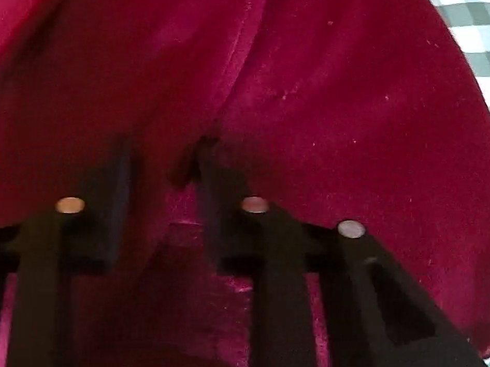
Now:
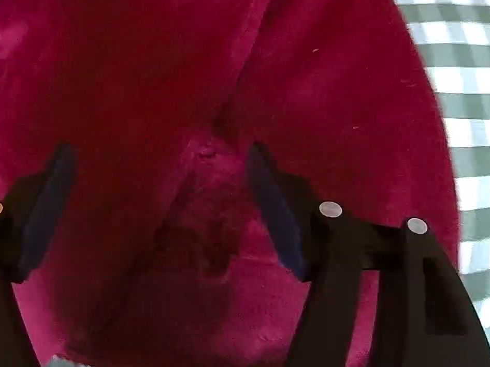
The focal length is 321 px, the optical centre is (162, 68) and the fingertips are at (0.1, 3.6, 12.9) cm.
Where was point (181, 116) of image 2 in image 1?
[186, 109]
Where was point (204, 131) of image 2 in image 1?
[209, 122]
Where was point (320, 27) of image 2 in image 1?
out of view
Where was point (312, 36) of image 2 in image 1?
[322, 8]
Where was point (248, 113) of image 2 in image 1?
[261, 96]
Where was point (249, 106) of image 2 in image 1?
[261, 88]
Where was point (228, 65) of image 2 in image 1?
[233, 46]
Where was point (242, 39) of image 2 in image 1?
[246, 17]
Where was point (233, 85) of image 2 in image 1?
[241, 67]
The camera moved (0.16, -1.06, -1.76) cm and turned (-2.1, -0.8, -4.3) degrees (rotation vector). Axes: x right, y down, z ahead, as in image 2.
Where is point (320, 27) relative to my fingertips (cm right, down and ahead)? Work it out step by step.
In image 1: out of view, so can't triangulate
Depth by eye: about 14.1 cm
Right of the camera: about 7.7 cm
Down from the camera: about -2.0 cm
Offset = (right, down, depth) - fingertips = (7.7, -2.0, 14.1) - (0.1, 3.6, 12.9) = (7.6, -5.6, 1.2) cm
Between the fingers? no
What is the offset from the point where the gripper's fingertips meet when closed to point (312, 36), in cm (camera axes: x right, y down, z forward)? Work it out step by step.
In image 1: (322, 8)
Lens distortion: too large to triangulate
Depth by eye: about 14.1 cm
Right of the camera: about 7.2 cm
Down from the camera: about -1.5 cm
Offset = (right, down, depth) - fingertips = (7.2, -1.5, 14.1) - (0.1, 3.6, 12.9) = (7.1, -5.1, 1.2) cm
Between the fingers? no
